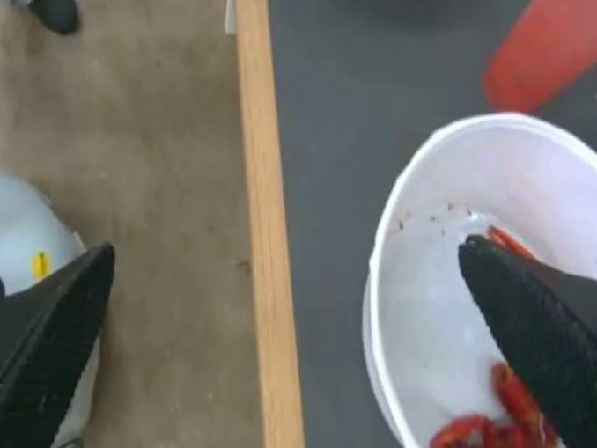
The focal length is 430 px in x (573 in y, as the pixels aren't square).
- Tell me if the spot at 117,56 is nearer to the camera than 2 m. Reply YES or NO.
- YES
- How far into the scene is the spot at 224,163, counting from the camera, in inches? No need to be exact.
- Seen from the camera, the spot at 224,163 lies at a depth of 50 in.
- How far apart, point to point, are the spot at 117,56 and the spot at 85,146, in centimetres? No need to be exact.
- The real-world distance between the spot at 117,56 and the spot at 85,146 is approximately 24 cm.
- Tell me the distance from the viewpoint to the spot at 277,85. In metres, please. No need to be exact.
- The camera is separated from the spot at 277,85 by 0.42 m.
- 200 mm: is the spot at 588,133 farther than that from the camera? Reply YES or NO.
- YES
